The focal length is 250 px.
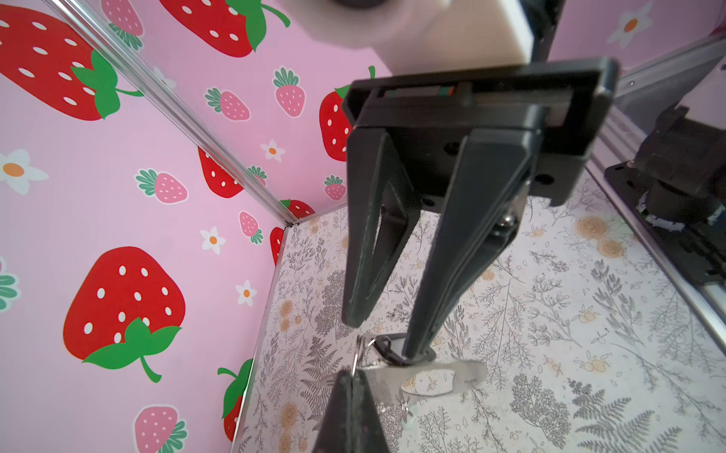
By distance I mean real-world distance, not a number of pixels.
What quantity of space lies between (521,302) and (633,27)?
51.4 centimetres

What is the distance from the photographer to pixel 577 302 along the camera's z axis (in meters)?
0.35

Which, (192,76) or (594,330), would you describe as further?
(192,76)

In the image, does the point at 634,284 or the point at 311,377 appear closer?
the point at 634,284

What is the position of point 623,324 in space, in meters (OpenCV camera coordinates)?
(0.344, 0.102, 0.321)

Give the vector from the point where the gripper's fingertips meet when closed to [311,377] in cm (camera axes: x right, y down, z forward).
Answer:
(-7.9, 20.5, 40.2)

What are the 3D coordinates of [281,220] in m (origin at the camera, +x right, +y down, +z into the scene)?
(-0.234, -0.054, 0.844)

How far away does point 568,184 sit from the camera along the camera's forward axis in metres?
0.10

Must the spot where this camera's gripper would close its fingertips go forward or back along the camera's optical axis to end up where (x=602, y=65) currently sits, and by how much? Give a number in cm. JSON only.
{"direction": "back", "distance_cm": 1.9}

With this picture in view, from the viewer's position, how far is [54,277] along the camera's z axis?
0.37m

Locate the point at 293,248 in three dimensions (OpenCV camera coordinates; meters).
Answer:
(-0.172, 0.031, 0.744)

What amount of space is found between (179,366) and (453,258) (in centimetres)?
58.0

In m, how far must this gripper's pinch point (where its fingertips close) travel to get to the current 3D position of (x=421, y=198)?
0.09

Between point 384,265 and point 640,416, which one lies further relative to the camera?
point 640,416

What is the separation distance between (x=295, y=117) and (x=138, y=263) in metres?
0.42

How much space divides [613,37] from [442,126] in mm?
661

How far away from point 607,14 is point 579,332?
1.694 feet

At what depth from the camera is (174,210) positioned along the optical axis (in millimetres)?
546

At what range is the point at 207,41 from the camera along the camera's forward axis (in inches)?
19.23

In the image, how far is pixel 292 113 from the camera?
1.927 feet

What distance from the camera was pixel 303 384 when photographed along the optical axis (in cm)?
49.8

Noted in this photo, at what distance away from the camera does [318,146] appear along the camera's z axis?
651 mm

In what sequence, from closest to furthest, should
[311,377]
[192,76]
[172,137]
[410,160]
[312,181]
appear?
1. [410,160]
2. [311,377]
3. [192,76]
4. [172,137]
5. [312,181]

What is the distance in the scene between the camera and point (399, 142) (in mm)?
109

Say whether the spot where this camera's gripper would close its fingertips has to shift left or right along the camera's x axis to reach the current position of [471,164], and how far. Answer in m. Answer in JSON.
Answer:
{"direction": "right", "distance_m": 0.041}

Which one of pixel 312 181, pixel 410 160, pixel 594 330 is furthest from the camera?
pixel 312 181

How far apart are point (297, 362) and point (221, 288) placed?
9.62 inches
